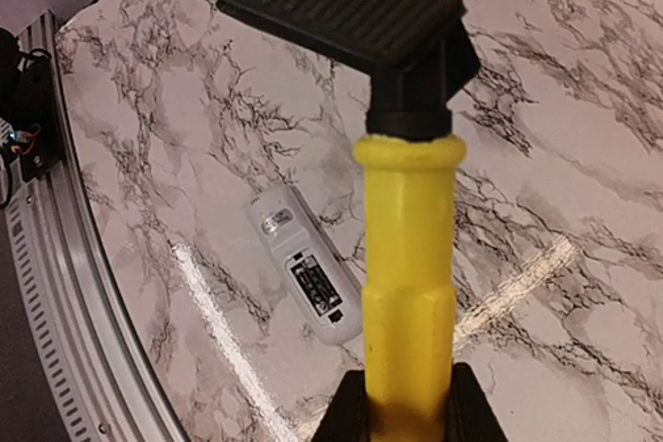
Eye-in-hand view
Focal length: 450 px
Question: need width of the white remote control
Answer: 4.3 centimeters

Question: What distance is the white remote control from the camera at?
Answer: 33.5 centimeters

